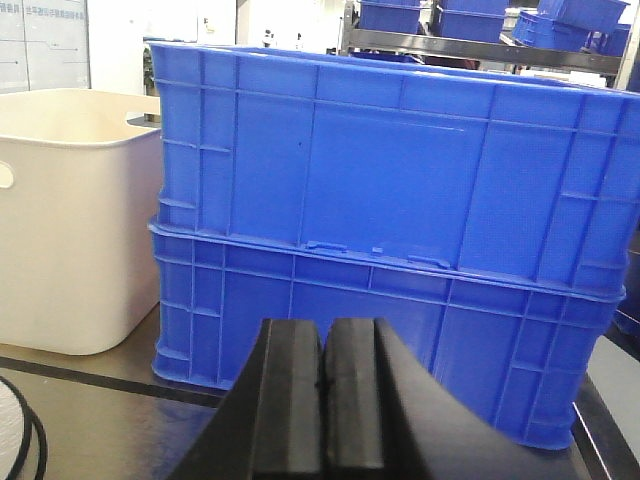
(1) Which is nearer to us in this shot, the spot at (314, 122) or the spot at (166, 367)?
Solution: the spot at (314, 122)
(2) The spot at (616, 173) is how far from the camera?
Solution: 37.3 centimetres
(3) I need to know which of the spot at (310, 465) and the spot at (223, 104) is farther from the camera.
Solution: the spot at (223, 104)
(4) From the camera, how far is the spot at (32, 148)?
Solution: 44.1 centimetres
